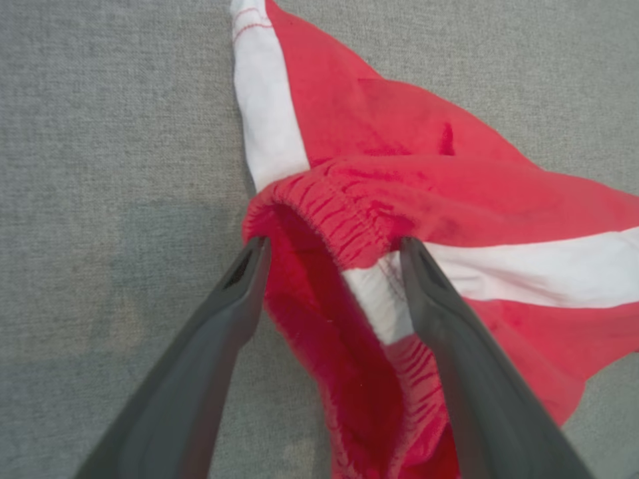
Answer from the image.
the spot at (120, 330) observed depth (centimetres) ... 12.0
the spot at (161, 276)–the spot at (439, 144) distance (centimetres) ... 12.9
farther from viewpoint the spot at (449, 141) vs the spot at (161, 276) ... spot at (449, 141)
